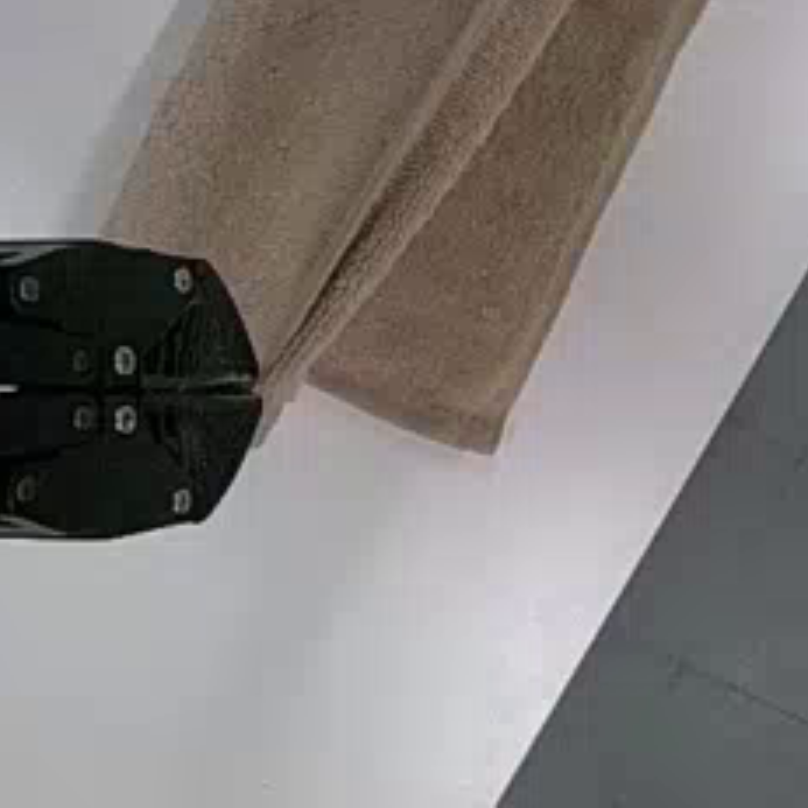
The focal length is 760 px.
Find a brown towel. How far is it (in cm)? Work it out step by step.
Location: (404, 113)
Edges: (196, 46), (589, 229)
Apparent size = √((589 − 196)² + (229 − 46)²) = 434 px
Real size ≈ 17.1 cm
Depth = focal length × real size / apparent size = 760 × 17.1 / 434 = 29.9 cm
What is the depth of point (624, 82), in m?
0.33
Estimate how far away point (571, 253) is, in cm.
33.4
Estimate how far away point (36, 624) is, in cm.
29.6
